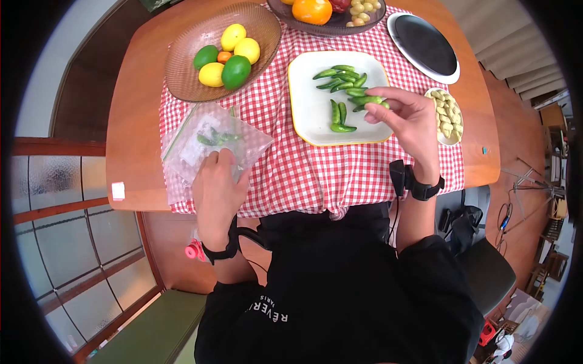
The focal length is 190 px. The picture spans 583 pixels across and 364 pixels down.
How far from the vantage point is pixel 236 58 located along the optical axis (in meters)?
0.28

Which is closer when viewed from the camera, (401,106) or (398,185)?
(401,106)

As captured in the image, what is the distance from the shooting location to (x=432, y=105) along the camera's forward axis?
18.2 centimetres

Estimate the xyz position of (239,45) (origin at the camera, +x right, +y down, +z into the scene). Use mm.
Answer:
(-124, -289, 303)

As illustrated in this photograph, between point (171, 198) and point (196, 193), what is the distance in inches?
6.90

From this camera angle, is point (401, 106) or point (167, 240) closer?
point (401, 106)

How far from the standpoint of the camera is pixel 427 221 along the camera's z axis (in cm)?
29.4

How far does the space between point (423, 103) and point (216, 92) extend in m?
0.39

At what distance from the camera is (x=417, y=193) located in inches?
10.31

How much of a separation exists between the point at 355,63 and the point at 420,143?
0.25m

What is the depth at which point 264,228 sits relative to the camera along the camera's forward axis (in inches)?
22.59

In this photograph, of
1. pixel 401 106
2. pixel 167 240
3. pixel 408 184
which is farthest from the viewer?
pixel 167 240

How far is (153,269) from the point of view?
1229 millimetres

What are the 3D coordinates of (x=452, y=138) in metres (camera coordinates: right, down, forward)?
(0.385, -0.108, 0.336)

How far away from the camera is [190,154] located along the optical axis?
352mm

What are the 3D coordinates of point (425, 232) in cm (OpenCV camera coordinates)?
(25.6, 10.3, 30.1)

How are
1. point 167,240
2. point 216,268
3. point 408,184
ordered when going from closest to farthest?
point 408,184, point 216,268, point 167,240

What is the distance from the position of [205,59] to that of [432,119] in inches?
17.35

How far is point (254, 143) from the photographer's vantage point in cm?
35.8

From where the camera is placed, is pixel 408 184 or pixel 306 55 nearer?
pixel 408 184

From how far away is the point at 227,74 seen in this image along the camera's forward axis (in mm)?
289

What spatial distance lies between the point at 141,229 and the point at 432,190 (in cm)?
196.8

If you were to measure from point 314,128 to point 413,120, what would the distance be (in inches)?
7.35
